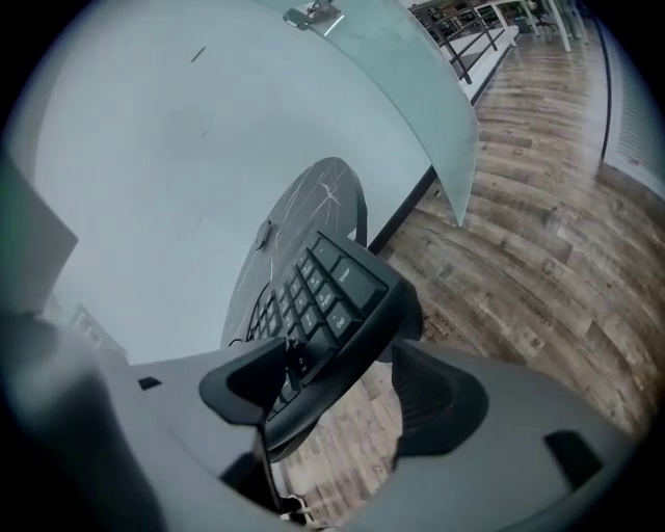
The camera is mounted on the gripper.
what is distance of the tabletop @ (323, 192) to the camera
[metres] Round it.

0.24 metres

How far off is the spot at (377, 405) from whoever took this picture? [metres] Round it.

0.67 metres

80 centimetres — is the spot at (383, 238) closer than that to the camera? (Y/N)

N

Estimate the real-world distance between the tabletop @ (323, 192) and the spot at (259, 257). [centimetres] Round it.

31 centimetres

